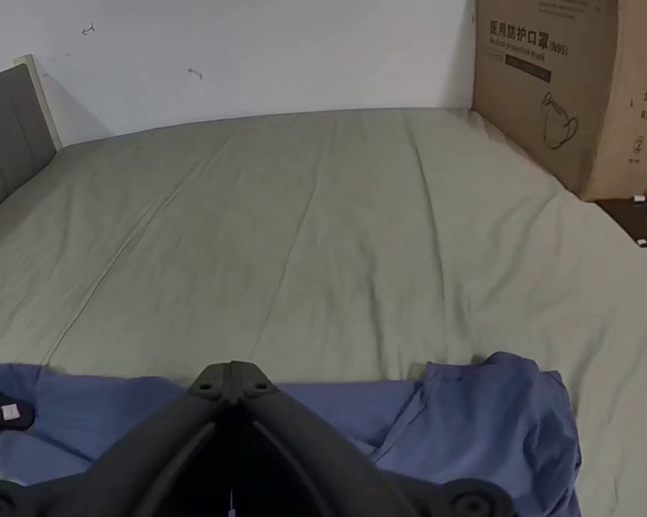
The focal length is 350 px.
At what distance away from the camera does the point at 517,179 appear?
0.698m

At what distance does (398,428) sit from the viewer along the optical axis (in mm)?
306

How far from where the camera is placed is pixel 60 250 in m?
0.505

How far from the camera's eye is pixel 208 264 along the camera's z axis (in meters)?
0.486

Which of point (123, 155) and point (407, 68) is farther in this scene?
point (407, 68)

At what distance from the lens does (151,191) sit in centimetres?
66.4

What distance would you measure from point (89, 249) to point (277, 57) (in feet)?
2.592

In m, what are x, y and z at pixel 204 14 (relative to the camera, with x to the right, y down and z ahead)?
(-0.310, -0.725, 0.810)

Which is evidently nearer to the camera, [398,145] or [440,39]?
[398,145]

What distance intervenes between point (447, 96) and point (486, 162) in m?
0.452

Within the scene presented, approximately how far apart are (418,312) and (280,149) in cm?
54.8

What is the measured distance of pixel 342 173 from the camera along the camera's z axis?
70.2 cm

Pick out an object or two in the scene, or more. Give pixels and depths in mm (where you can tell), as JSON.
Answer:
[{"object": "shirt", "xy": [484, 427], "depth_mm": 294}, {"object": "large brown cardboard box", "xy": [595, 71]}]

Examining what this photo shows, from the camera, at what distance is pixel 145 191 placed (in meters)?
0.660

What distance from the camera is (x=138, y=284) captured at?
0.450 m

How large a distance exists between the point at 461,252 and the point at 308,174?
34.4cm

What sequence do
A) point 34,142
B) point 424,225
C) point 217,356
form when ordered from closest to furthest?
1. point 217,356
2. point 424,225
3. point 34,142

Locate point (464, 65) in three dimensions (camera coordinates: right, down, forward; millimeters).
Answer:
(509, -614, 1005)
